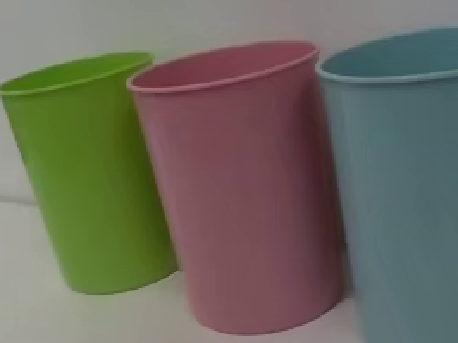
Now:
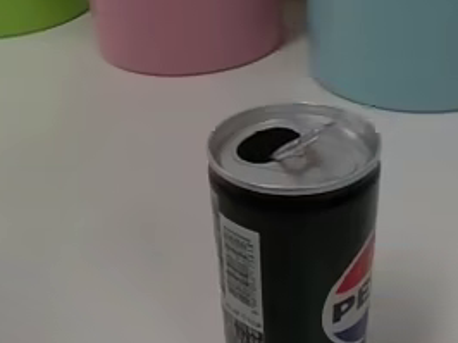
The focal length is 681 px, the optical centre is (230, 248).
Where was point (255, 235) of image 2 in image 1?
out of view
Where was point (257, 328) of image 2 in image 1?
out of view
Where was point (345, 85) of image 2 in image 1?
out of view
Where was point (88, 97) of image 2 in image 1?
out of view
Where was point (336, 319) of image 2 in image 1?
out of view
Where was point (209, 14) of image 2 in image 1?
[270, 287]
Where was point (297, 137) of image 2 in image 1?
out of view
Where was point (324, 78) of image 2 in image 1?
[367, 341]
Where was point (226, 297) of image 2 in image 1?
out of view
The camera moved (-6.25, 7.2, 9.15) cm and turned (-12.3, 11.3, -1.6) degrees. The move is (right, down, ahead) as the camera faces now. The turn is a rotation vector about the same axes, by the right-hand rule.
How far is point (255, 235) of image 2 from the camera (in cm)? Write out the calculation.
In image 1: out of view, so can't triangulate
Depth by eye ≈ 19.5 cm
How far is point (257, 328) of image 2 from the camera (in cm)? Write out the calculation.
In image 1: out of view, so can't triangulate
Depth by eye ≈ 21.8 cm
